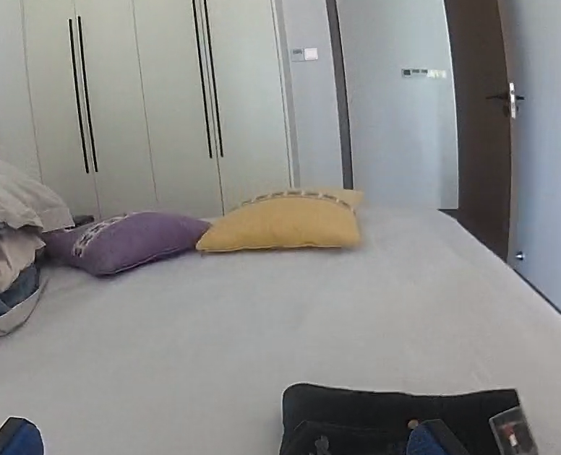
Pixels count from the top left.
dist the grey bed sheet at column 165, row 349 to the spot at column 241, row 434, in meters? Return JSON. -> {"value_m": 0.298}
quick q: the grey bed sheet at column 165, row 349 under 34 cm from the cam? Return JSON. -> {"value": false}
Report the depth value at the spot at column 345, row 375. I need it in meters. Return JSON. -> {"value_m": 0.627}
